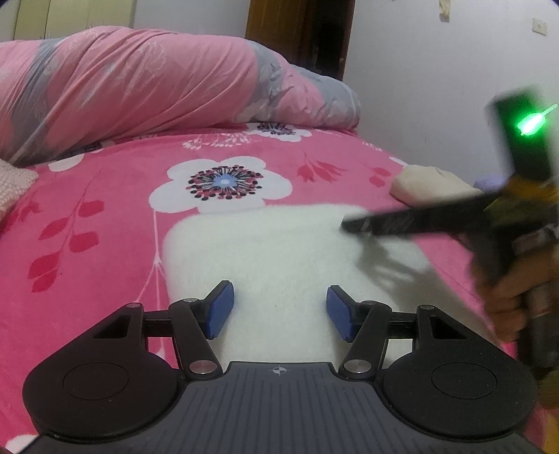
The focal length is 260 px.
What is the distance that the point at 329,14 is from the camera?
6.060 ft

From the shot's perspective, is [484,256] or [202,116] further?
[202,116]

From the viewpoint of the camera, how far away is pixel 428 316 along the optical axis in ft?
0.269

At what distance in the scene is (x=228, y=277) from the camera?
167 millimetres

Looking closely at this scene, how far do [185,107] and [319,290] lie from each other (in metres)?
0.608

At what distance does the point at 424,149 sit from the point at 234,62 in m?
1.230

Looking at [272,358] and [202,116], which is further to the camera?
[202,116]

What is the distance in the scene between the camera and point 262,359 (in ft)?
0.410

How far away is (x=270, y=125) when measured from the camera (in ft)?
2.677

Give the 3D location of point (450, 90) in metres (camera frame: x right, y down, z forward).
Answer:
(0.937, -0.779, 1.078)

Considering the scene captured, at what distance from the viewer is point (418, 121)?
1332 millimetres

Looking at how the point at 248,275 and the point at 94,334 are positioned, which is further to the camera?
the point at 248,275

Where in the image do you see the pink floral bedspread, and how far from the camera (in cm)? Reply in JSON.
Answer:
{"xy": [105, 217], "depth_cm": 31.9}

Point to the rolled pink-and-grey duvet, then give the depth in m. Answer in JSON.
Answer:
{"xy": [140, 87], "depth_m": 0.478}

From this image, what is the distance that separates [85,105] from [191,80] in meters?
0.266

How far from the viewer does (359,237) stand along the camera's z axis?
0.661 ft

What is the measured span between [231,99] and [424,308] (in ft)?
2.314

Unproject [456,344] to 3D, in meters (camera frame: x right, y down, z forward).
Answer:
(0.054, 0.035, 0.062)

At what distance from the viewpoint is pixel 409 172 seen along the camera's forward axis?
49.1cm
